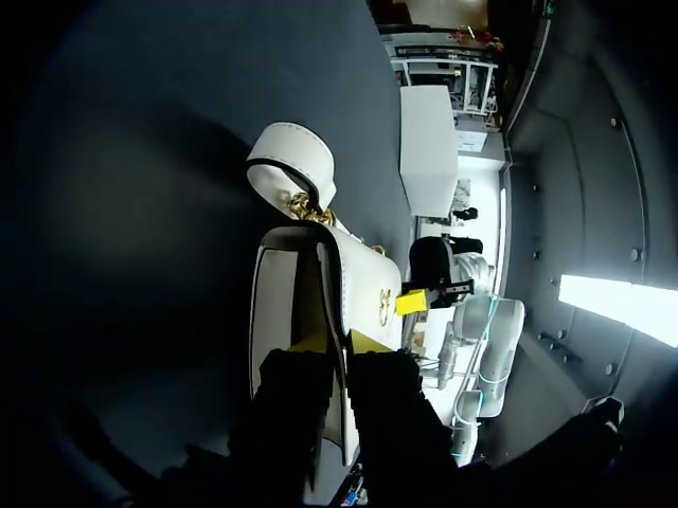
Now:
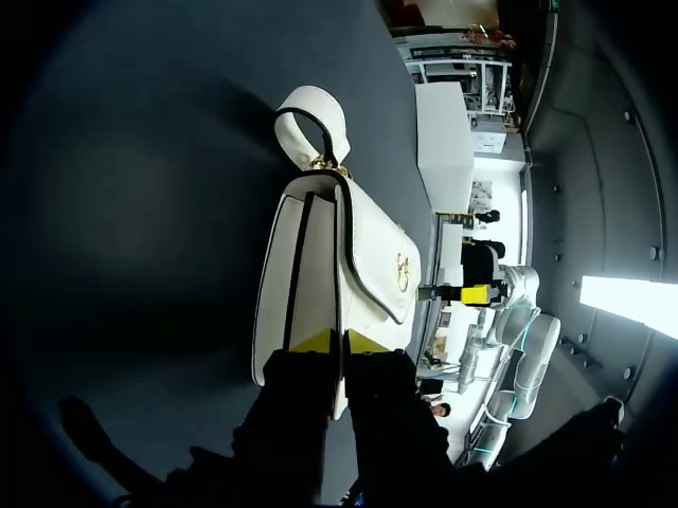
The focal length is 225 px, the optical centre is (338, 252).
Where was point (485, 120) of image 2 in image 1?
[467, 119]
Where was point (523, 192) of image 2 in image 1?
[502, 190]
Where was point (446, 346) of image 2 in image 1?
[424, 341]
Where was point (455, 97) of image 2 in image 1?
[441, 103]
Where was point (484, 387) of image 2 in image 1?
[462, 383]
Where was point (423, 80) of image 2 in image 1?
[406, 80]
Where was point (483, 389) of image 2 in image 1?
[462, 385]
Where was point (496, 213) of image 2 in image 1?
[474, 210]
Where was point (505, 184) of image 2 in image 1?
[484, 182]
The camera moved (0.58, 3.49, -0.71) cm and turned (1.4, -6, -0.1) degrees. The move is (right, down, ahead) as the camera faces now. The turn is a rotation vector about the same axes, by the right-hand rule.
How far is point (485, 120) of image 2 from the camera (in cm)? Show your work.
Same point in image 1: (467, 119)
Lens distortion: too large to triangulate
Depth by eye ≈ 300.0 cm
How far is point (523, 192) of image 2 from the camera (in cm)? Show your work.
Same point in image 1: (502, 190)
Lens distortion: too large to triangulate
Depth by eye ≈ 415.8 cm
